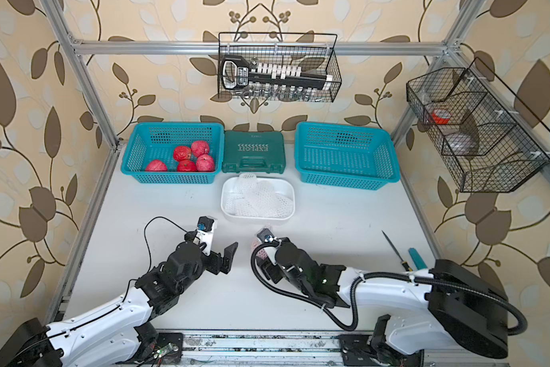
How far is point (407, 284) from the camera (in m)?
0.50
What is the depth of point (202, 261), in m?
0.71
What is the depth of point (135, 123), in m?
1.19
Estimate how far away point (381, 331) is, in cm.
65.7
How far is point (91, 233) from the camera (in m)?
0.98
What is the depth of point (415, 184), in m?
1.14
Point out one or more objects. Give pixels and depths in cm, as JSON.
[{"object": "netted apple", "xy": [181, 153], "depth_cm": 111.7}, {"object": "green plastic tool case", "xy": [244, 151], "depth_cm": 113.4}]
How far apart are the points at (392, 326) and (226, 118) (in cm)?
85.5
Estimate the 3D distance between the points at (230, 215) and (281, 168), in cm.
28.6
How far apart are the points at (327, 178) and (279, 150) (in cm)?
21.3
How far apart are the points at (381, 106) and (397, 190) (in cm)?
32.1
